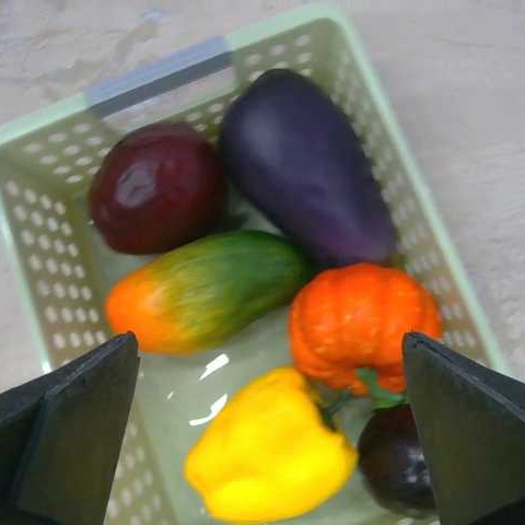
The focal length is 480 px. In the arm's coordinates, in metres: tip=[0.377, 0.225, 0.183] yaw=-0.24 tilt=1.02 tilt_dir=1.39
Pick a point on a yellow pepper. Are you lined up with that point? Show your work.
Yellow pepper: at (271, 462)
Where the gripper would land if it went straight down: (289, 358)
Error right in the picture ≈ -0.008 m
Error up in the picture ≈ -0.049 m
Picture right, in the arm's axes = (cos(yaw), sin(yaw)) = (cos(-0.24), sin(-0.24)) = (0.971, -0.238)
Picture up, in the arm's axes = (-sin(yaw), cos(yaw)) = (0.238, 0.971)
Move = error right · picture right + error up · picture up = -0.008 · (0.971, -0.238) + (-0.049) · (0.238, 0.971) = (-0.019, -0.046) m
New position = tip + move = (0.377, 0.225) + (-0.019, -0.046) = (0.358, 0.179) m
Length of the move = √((-0.019)² + (-0.046)²) = 0.050 m
Lined up (within 0.02 m)? 0.050 ≥ 0.02, so no
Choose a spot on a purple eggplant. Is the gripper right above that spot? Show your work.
Purple eggplant: at (296, 164)
Where the gripper would land if it went straight down: (289, 358)
Error right in the picture ≈ 0.006 m
Error up in the picture ≈ 0.101 m
Picture right, in the arm's axes = (cos(yaw), sin(yaw)) = (cos(-0.24), sin(-0.24)) = (0.971, -0.238)
Picture up, in the arm's axes = (-sin(yaw), cos(yaw)) = (0.238, 0.971)
Move = error right · picture right + error up · picture up = 0.006 · (0.971, -0.238) + 0.101 · (0.238, 0.971) = (0.030, 0.097) m
New position = tip + move = (0.377, 0.225) + (0.030, 0.097) = (0.407, 0.322) m
Length of the move = √(0.030² + 0.097²) = 0.102 m
Lined up (within 0.02 m)? 0.102 ≥ 0.02, so no
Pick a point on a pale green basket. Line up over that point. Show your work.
Pale green basket: at (43, 153)
Where the gripper would land if it went straight down: (289, 358)
Error right in the picture ≈ -0.139 m
Error up in the picture ≈ 0.115 m
Picture right, in the arm's axes = (cos(yaw), sin(yaw)) = (cos(-0.24), sin(-0.24)) = (0.971, -0.238)
Picture up, in the arm's axes = (-sin(yaw), cos(yaw)) = (0.238, 0.971)
Move = error right · picture right + error up · picture up = -0.139 · (0.971, -0.238) + 0.115 · (0.238, 0.971) = (-0.108, 0.145) m
New position = tip + move = (0.377, 0.225) + (-0.108, 0.145) = (0.269, 0.370) m
Length of the move = √((-0.108)² + 0.145²) = 0.181 m
Lined up already (within 0.02 m)? 0.181 ≥ 0.02, so no
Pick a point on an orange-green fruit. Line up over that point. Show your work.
Orange-green fruit: at (213, 284)
Where the gripper would land if it went straight down: (289, 358)
Error right in the picture ≈ -0.041 m
Error up in the picture ≈ 0.039 m
Picture right, in the arm's axes = (cos(yaw), sin(yaw)) = (cos(-0.24), sin(-0.24)) = (0.971, -0.238)
Picture up, in the arm's axes = (-sin(yaw), cos(yaw)) = (0.238, 0.971)
Move = error right · picture right + error up · picture up = -0.041 · (0.971, -0.238) + 0.039 · (0.238, 0.971) = (-0.031, 0.048) m
New position = tip + move = (0.377, 0.225) + (-0.031, 0.048) = (0.346, 0.273) m
Length of the move = √((-0.031)² + 0.048²) = 0.057 m
Lined up already (within 0.02 m)? 0.057 ≥ 0.02, so no
